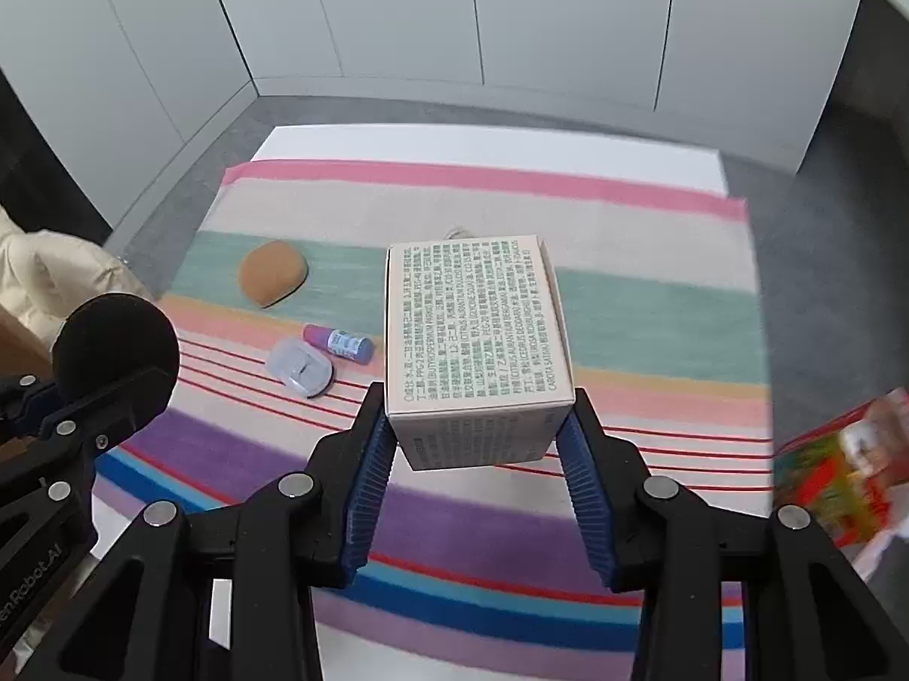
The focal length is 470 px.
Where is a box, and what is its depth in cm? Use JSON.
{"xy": [480, 387], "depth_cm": 9.9}
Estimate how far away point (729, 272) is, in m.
0.36
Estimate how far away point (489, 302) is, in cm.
11.3
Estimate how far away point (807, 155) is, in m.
1.06
